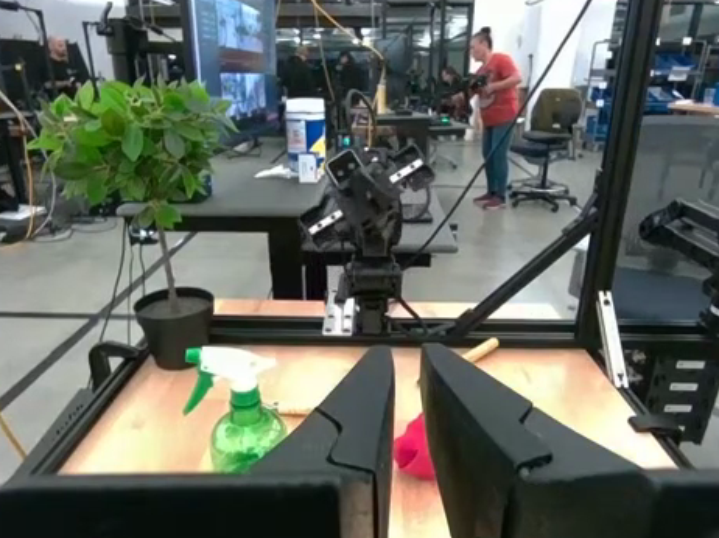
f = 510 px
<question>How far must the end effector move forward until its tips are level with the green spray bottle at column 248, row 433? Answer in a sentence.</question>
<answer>Looking down the gripper's axis, the fingertips are behind the green spray bottle at column 248, row 433 by 32.7 centimeters.</answer>
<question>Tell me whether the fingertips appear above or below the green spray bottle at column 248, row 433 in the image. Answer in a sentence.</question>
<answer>The fingertips appear above the green spray bottle at column 248, row 433 in the image.</answer>
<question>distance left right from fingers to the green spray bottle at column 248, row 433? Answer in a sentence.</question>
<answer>The left-right offset of the green spray bottle at column 248, row 433 with respect to the end effector is 11.9 centimeters left.</answer>
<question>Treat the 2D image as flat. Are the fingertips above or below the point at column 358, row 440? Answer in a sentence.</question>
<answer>The fingertips appear above the point at column 358, row 440 in the 2D image.</answer>
